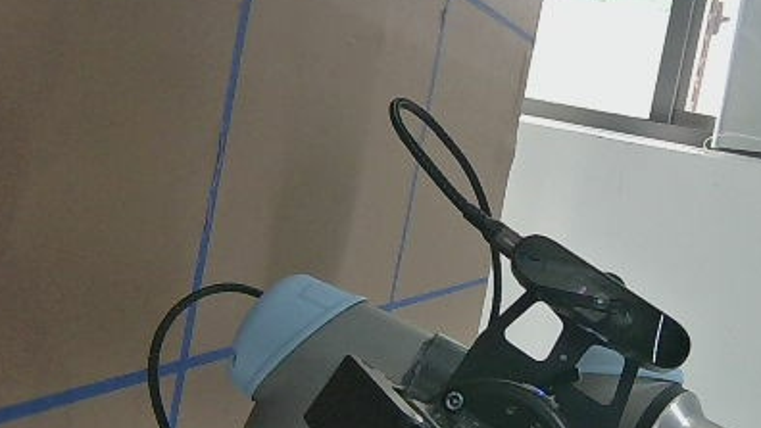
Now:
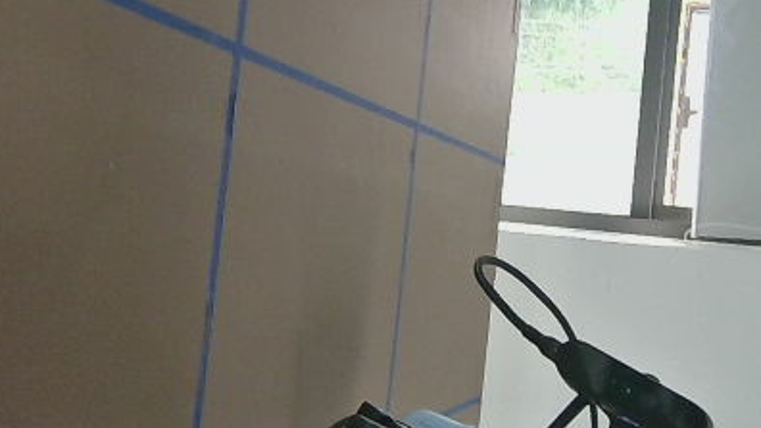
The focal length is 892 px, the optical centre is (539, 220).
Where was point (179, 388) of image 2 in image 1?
[187, 224]
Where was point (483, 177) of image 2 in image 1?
[511, 53]
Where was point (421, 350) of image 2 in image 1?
[434, 224]
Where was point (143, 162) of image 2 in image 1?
out of view
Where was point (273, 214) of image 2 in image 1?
[296, 52]
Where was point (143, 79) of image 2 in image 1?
out of view
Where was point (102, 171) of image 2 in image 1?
out of view
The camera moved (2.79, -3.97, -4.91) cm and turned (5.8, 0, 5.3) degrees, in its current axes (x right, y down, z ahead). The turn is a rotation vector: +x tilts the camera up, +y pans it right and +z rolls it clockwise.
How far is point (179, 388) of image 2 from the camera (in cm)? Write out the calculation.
Match in image 1: (187, 224)
Lens distortion: small
Without the rotation = (187, 224) rotated by (-5.8, 0, -5.3) degrees = (190, 347)
Disparity in y = 347 − 388 = -41 px
Pixels from centre = 347 − 220 = 127 px
Depth = (focal length × move down − pixels from centre × move ahead) ÷ disparity = (892 × (-3.97) − 127 × (-4.91)) ÷ (-41) = (-3541.24 − (-623.57)) ÷ (-41) = -2917.67 ÷ (-41) = 71.2 cm
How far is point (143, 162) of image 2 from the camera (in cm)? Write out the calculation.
Match in image 1: out of view, so can't triangulate
Depth ≈ 64.8 cm
